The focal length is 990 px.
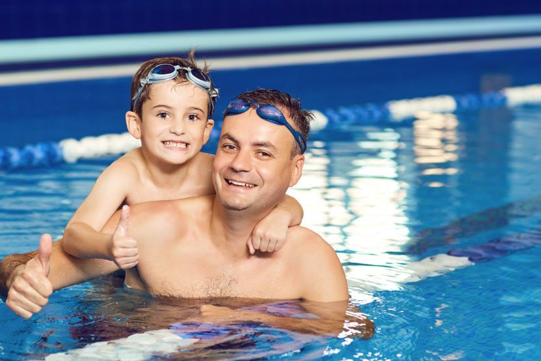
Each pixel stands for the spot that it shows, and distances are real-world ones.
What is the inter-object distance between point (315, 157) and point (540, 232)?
191 centimetres

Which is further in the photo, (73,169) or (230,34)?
(230,34)

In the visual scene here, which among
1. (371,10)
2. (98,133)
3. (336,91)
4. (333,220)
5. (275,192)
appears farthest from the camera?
(371,10)

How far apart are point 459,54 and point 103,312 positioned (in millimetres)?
9058

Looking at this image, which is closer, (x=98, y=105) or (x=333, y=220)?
(x=333, y=220)

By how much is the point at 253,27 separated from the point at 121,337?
32.8ft

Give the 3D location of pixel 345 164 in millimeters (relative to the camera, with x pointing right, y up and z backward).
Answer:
(428, 93, -5665)

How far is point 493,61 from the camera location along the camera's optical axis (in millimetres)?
11082

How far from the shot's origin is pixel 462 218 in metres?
4.52

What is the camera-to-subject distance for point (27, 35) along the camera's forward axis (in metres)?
10.4

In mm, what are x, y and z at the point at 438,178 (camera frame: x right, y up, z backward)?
(898, 9, -5326)

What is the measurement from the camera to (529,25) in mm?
14981

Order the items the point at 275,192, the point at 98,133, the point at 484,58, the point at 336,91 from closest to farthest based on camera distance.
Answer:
the point at 275,192 → the point at 98,133 → the point at 336,91 → the point at 484,58

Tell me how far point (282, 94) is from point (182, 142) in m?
0.50

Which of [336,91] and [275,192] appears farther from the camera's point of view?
[336,91]

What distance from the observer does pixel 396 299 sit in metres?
3.30

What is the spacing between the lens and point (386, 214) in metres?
4.50

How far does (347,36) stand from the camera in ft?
42.5

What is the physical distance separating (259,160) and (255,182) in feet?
0.21

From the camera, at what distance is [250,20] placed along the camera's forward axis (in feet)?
40.7

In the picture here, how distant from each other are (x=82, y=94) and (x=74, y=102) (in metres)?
0.34

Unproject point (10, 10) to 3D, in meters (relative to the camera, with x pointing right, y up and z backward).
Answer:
(-2.67, 1.74, -10.20)

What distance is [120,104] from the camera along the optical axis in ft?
25.0
